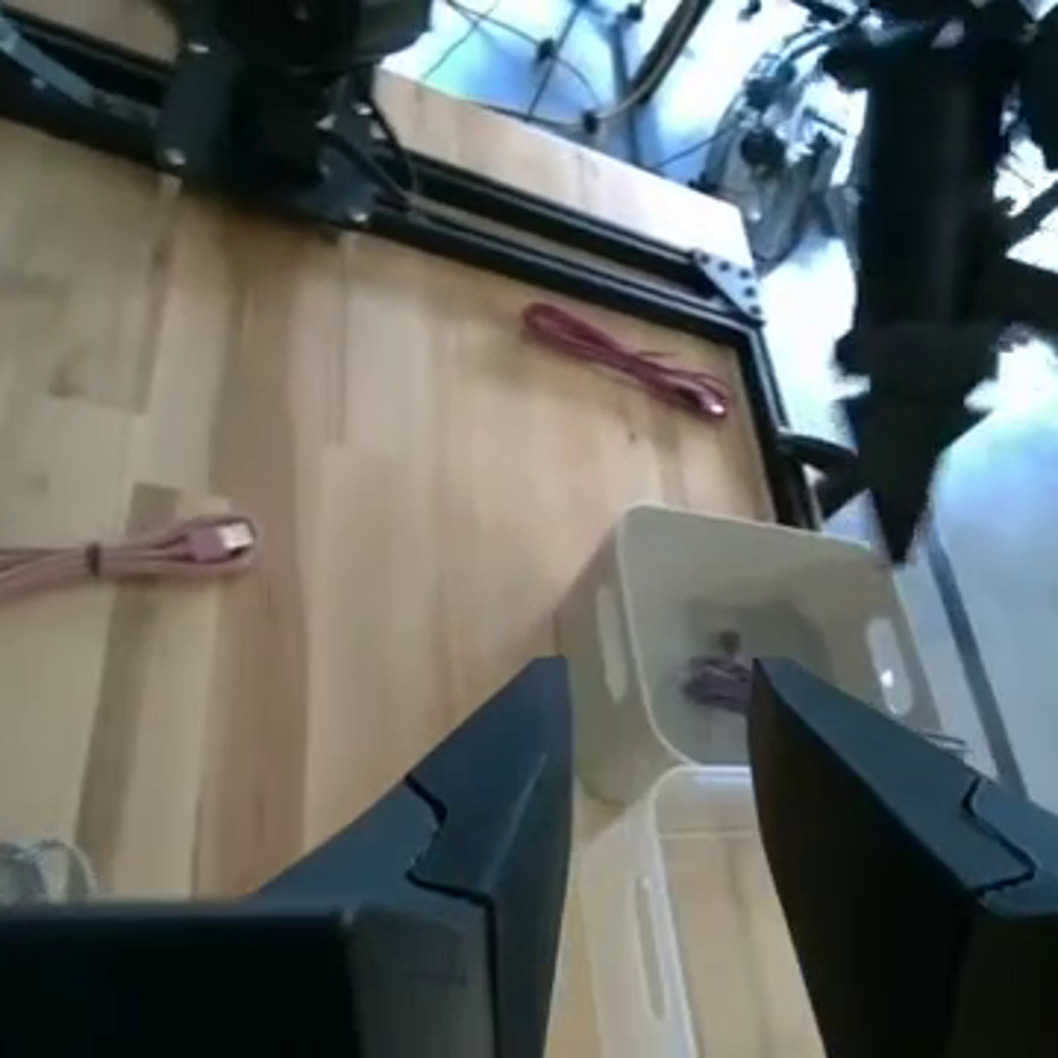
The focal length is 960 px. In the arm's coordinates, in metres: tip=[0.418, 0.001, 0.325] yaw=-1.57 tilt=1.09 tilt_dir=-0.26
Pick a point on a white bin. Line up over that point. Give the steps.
White bin: pixel (692, 577)
Going straight down, the gripper lands: below the picture
Error right in the picture ≈ 0.200 m
Error up in the picture ≈ 0.267 m
Picture right, in the arm's axes = (cos(yaw), sin(yaw)) = (cos(-1.57), sin(-1.57)) = (0.001, -1.000)
Picture up, in the arm's axes = (-sin(yaw), cos(yaw)) = (1.000, 0.001)
Move = error right × picture right + error up × picture up = 0.200 × (0.001, -1.000) + 0.267 × (1.000, 0.001) = (0.267, -0.200) m
Target = tip + move = (0.418, 0.001) + (0.267, -0.200) = (0.685, -0.199) m
Distance to move = √(0.267² + (-0.200)²) = 0.334 m
Lined up already (within 0.02 m)? 0.334 ≥ 0.02, so no
